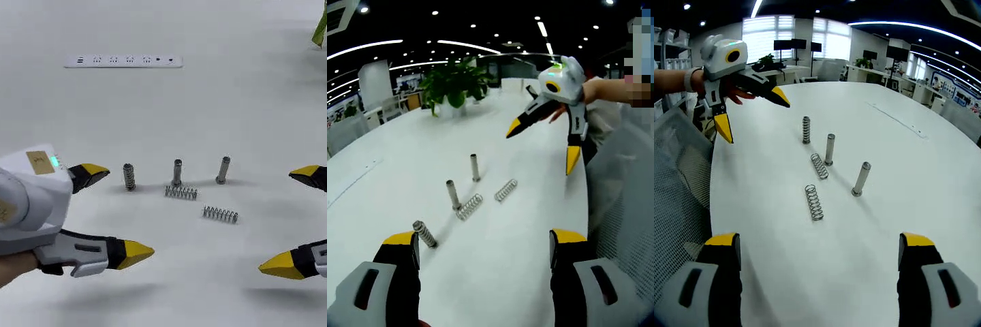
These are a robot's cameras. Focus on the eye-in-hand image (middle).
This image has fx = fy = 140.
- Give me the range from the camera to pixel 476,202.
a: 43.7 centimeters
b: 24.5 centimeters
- b
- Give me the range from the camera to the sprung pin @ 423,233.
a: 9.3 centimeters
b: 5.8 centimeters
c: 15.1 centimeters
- c
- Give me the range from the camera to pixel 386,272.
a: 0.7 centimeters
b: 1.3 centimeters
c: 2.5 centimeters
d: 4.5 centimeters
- d
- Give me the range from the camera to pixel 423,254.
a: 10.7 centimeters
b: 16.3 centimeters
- b
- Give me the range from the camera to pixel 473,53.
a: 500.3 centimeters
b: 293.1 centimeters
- a
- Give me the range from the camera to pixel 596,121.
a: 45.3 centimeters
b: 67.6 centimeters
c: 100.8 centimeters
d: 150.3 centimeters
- b
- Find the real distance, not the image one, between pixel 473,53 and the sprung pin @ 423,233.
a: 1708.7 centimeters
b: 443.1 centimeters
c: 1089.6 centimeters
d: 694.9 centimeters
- d
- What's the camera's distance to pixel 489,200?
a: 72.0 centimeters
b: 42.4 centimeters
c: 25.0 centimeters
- c
